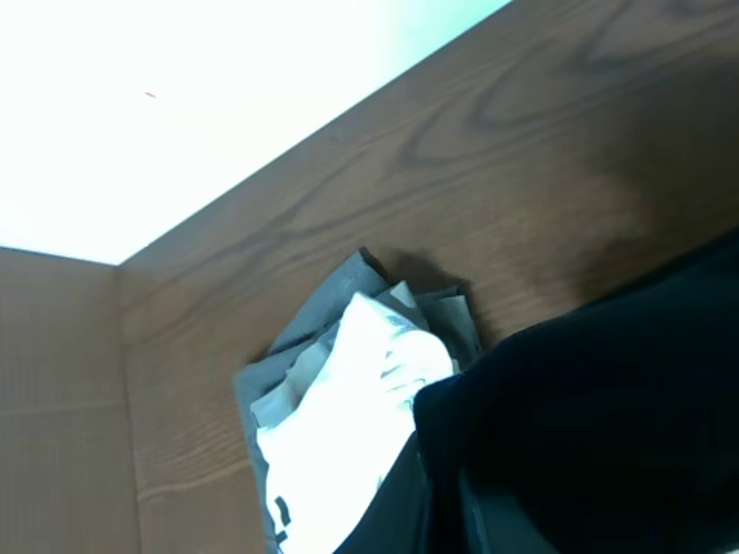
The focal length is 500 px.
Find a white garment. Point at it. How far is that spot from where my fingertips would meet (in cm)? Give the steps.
Where the fingertips would meet: pixel (441, 454), depth ~ 9.5 cm
White garment: pixel (331, 448), depth ~ 39.5 cm
Forward = object depth - fingertip depth = 39.5 - 9.5 = 30.0 cm
Right of the fingertips ~ -9.0 cm
Down from the fingertips ~ 10.2 cm
Distance = sqrt(forward**2 + right**2 + down**2) = sqrt(30.0**2 + (-9.0)**2 + 10.2**2) = 32.9 cm
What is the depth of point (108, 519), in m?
0.637
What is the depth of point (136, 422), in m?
0.691
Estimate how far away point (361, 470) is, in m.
0.391
